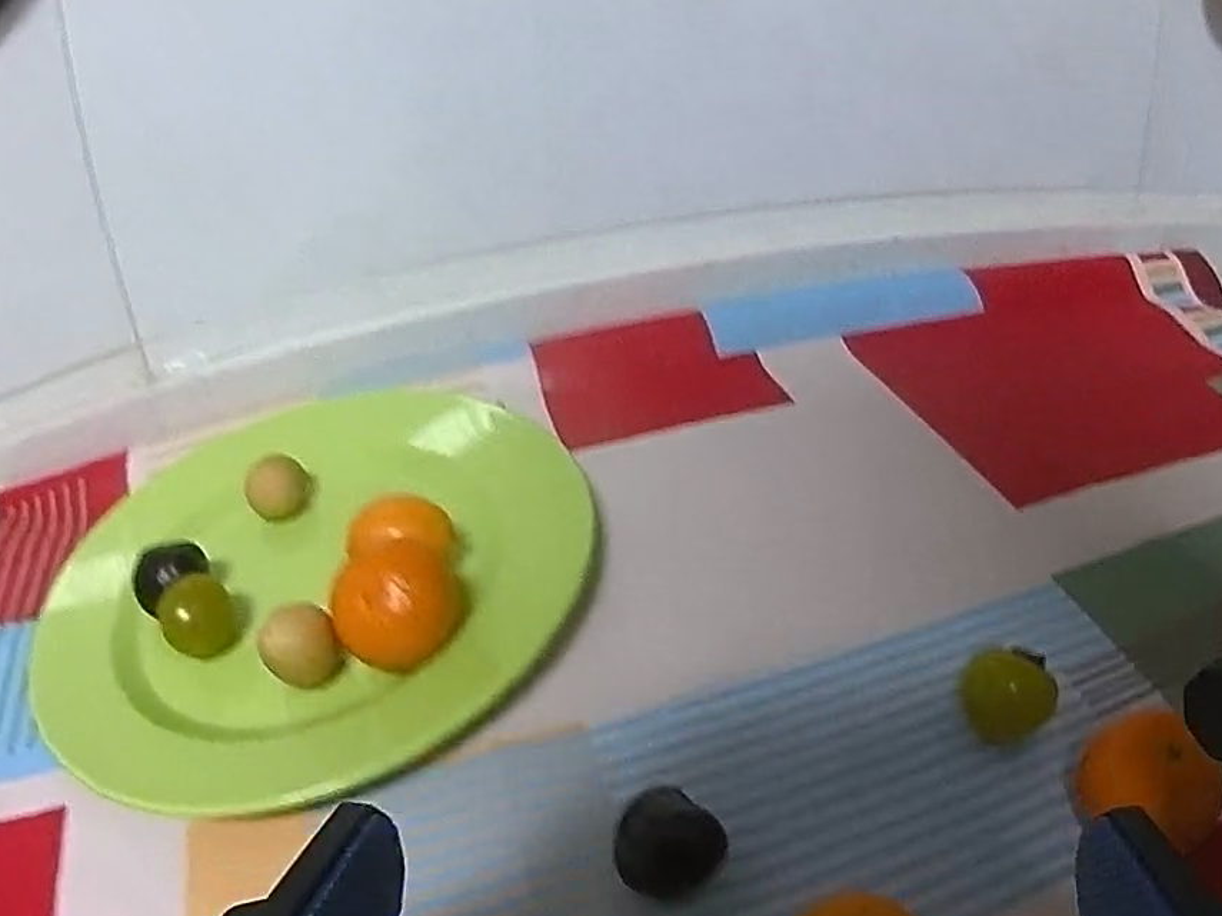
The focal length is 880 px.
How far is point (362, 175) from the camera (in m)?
0.335
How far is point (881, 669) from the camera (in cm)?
26.3
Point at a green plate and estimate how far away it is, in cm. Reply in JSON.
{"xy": [196, 738], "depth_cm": 23.0}
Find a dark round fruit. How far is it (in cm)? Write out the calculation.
Pixel: (665, 840)
Endpoints: (622, 813), (708, 879)
Apparent span = √((708 − 622)² + (879 − 813)²) = 108 px
Actual span ≈ 2.6 cm
Distance from the camera = focal length × actual span / apparent span = 880 × 2.6 / 108 = 21.2 cm
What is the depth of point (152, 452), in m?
0.340
